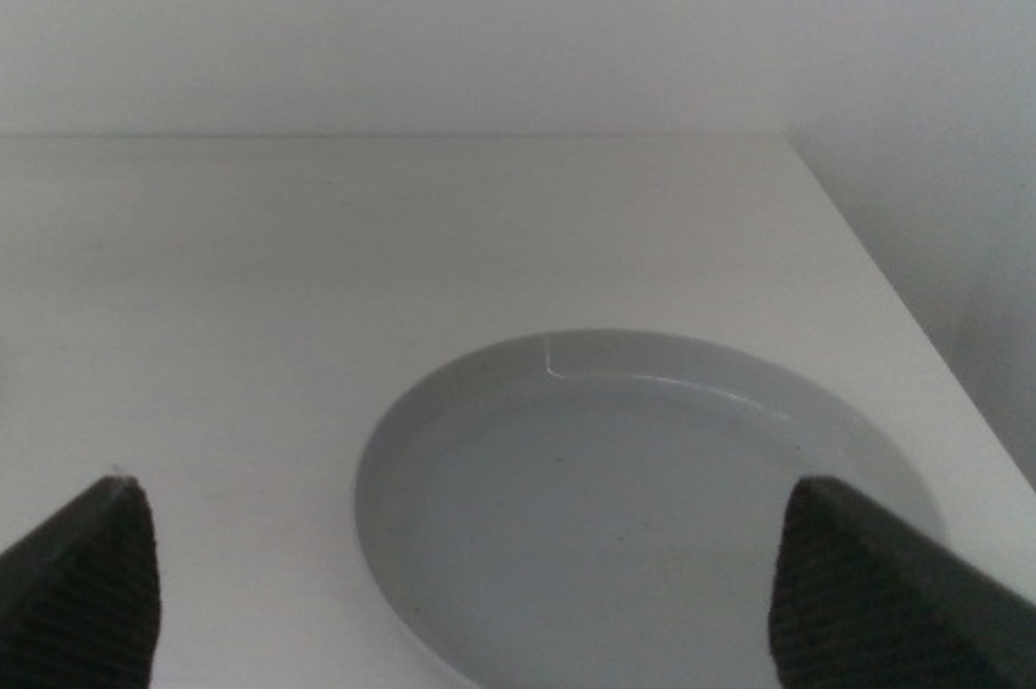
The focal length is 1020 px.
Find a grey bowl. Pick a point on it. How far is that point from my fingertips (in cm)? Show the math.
Where the fingertips would meet: pixel (459, 563), depth: about 11.9 cm
Grey bowl: pixel (649, 498), depth: about 35.2 cm
Forward = object depth - fingertip depth = 35.2 - 11.9 = 23.3 cm
Right of the fingertips: about 8.0 cm
Down from the fingertips: about 4.0 cm
Total distance = sqrt(forward^2 + right^2 + down^2) = sqrt(23.3^2 + 8.0^2 + 4.0^2) = 25.0 cm
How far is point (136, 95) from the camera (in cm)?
61.6
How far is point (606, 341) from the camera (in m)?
0.409
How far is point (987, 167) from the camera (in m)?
0.630
